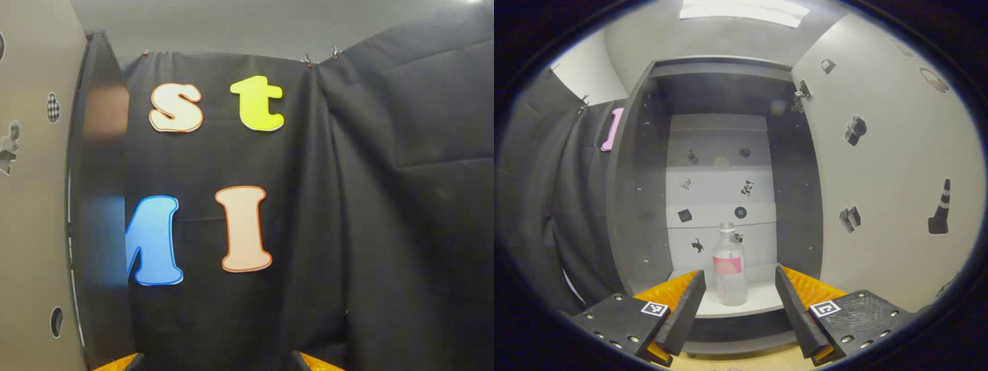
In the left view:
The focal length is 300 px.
> camera to pixel (326, 304) distance pls
I need it in mm.
815 mm
> So is pixel (163, 20) further from the camera than 820 mm, would you say? True or false?
true
> Find the depth of pixel (199, 347). I need it in mm.
735 mm
> Which of pixel (189, 135) and pixel (207, 340) is the camera farther from?
pixel (189, 135)
> At what distance from the camera does pixel (246, 39) appear? I need it in mm.
1147 mm
